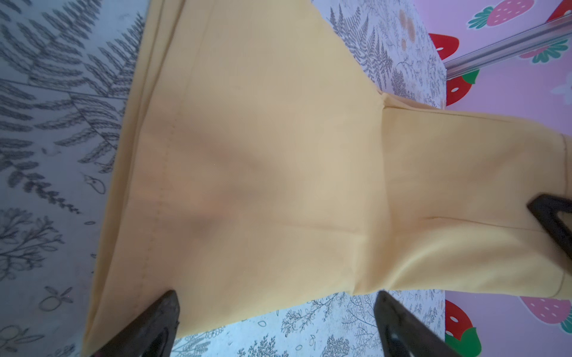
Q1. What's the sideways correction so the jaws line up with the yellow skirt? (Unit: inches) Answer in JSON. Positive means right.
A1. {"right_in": 0.5}

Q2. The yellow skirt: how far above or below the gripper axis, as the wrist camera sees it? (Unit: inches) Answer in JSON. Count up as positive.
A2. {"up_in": 0.7}

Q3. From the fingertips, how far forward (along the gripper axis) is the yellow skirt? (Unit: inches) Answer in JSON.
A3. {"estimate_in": 2.9}

